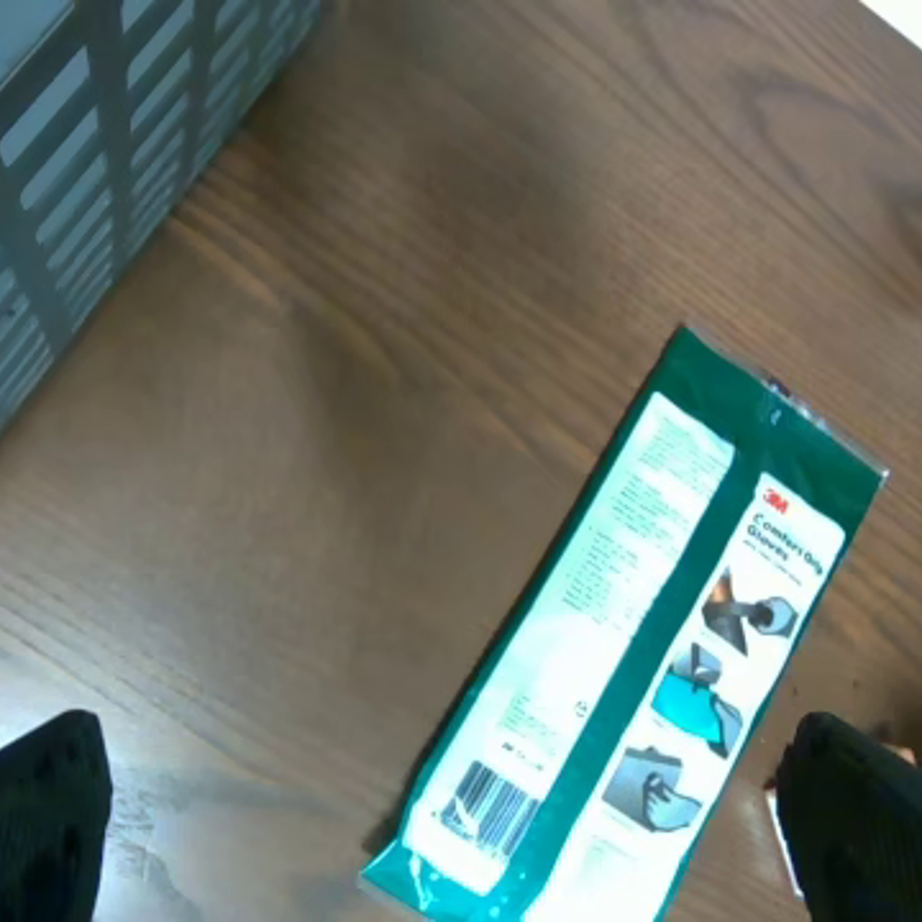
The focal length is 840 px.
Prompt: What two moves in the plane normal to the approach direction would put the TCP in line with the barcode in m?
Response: 0.018 m to the right, 0.220 m down

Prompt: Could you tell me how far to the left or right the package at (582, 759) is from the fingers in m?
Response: 0.060 m to the right

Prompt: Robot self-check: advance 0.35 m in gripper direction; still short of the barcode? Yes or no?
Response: No

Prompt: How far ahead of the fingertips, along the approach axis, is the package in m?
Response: 0.206 m

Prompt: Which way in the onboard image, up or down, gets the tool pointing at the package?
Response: Down

